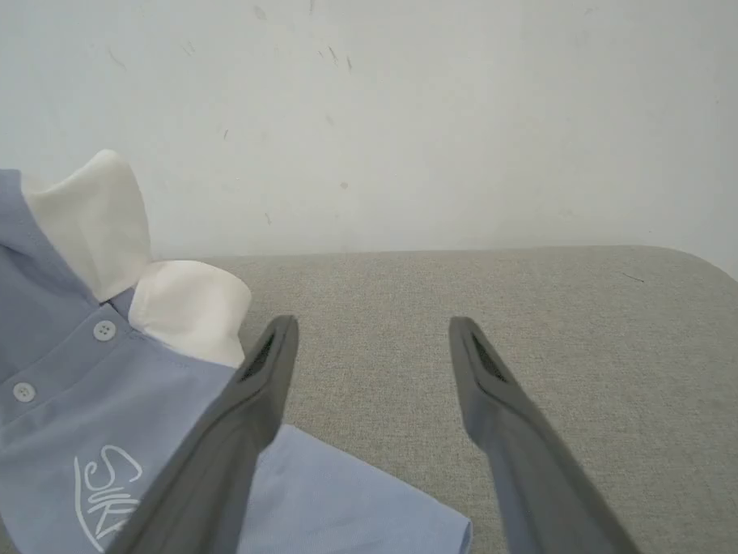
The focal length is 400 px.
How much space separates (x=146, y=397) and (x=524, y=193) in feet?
1.645

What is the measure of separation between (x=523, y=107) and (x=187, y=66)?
1.380 ft

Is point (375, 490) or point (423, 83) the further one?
point (423, 83)

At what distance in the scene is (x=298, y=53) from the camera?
0.476 meters

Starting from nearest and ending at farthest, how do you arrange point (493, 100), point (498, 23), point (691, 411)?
point (691, 411), point (498, 23), point (493, 100)

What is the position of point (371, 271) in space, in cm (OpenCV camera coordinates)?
(0.3, -0.6, 43.7)

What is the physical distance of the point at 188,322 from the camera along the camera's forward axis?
0.269 metres

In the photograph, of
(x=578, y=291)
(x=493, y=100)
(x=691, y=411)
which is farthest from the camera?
(x=493, y=100)

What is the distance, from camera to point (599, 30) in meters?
0.430

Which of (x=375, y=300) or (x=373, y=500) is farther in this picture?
(x=375, y=300)

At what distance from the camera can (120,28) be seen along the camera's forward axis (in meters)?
0.479

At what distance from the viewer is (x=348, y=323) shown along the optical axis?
1.170 feet

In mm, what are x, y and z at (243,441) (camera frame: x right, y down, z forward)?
(-24, 31, 76)

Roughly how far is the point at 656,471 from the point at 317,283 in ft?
1.039

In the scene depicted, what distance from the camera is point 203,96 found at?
518mm

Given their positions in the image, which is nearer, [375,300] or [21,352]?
[21,352]

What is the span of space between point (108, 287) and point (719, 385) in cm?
42.0

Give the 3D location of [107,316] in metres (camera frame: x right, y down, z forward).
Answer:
(-0.159, 0.024, 0.243)

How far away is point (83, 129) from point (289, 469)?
58.0cm

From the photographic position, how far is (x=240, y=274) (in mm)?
456

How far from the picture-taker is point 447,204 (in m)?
0.569

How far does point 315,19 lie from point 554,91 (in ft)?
0.962

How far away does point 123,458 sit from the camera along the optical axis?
0.755 feet
